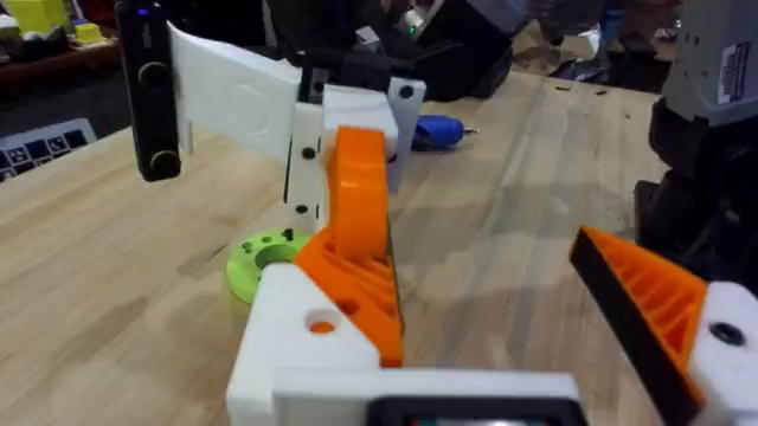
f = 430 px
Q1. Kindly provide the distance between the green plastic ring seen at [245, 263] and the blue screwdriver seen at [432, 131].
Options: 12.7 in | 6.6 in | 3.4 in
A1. 12.7 in

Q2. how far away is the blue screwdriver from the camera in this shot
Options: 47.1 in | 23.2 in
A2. 23.2 in

